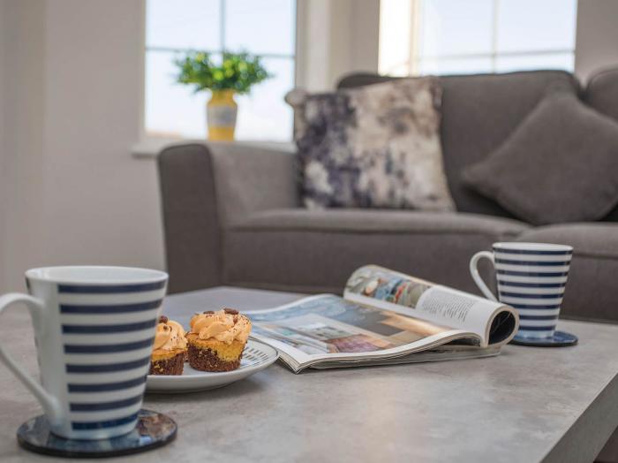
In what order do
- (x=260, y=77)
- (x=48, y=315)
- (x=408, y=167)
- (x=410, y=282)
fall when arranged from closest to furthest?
(x=48, y=315)
(x=410, y=282)
(x=408, y=167)
(x=260, y=77)

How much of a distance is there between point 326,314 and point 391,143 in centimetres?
145

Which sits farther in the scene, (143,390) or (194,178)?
(194,178)

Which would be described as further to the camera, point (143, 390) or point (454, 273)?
point (454, 273)

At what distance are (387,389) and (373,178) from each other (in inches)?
66.7

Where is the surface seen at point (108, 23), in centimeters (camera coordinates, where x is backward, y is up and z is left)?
(-303, 85, 82)

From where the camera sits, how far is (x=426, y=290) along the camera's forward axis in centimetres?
99

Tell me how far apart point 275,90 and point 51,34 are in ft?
3.59

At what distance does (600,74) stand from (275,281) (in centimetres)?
126

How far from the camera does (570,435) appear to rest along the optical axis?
56cm

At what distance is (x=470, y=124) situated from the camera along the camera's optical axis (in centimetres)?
242

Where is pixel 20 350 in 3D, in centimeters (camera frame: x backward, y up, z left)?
(-78, -12, 30)

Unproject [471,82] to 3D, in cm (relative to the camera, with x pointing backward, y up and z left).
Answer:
(-247, 50, -54)

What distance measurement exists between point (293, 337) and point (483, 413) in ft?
0.98

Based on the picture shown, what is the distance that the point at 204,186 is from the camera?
205 cm

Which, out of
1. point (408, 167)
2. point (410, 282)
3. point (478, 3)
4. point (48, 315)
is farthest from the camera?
point (478, 3)

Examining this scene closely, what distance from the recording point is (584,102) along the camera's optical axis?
2.37m

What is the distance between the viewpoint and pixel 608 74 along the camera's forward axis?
91.8 inches

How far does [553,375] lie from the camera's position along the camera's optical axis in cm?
73

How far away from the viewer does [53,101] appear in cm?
295

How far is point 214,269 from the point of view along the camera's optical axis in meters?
2.07

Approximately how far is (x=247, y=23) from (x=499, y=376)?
3.05 m

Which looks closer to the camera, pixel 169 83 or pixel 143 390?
pixel 143 390
